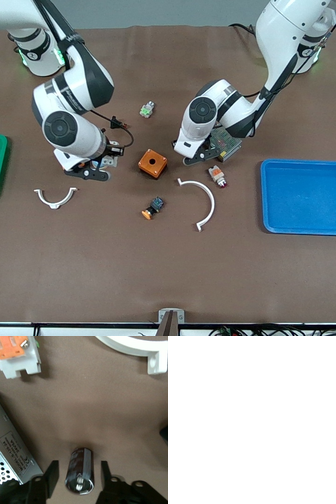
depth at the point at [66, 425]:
16 cm
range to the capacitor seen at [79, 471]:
13 cm
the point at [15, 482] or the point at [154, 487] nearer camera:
the point at [15, 482]
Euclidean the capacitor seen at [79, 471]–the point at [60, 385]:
9 cm
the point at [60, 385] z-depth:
15 cm
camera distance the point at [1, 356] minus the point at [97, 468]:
-6 cm
